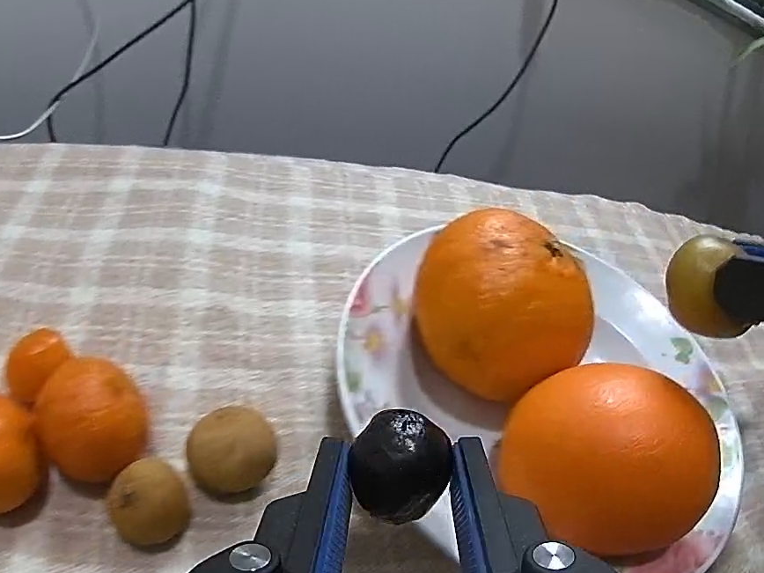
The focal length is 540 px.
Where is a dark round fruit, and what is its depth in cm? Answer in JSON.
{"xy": [400, 466], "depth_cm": 11.0}
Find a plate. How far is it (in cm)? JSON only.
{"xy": [364, 338], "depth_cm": 19.0}
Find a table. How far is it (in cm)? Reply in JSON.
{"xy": [61, 224], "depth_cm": 22.2}
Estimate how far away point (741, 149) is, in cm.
56.3
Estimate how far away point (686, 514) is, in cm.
14.3
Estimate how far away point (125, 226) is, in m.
0.232
